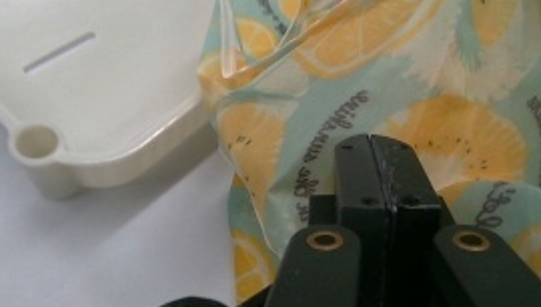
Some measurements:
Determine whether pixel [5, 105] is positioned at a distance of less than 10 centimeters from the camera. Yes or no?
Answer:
no
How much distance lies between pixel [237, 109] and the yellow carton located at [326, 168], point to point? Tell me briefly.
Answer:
The camera can't see the yellow carton from here.
